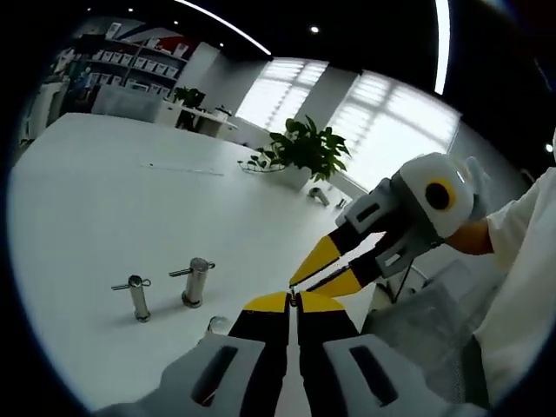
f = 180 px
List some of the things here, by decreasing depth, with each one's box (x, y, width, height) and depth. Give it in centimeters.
- white window blind: [236, 58, 92, 73], 315.9 cm
- green potted plant: [173, 87, 16, 17], 225.5 cm
- white window blind: [328, 72, 132, 120], 215.6 cm
- white desk: [155, 100, 83, 37], 201.3 cm
- green potted plant: [238, 116, 111, 74], 82.4 cm

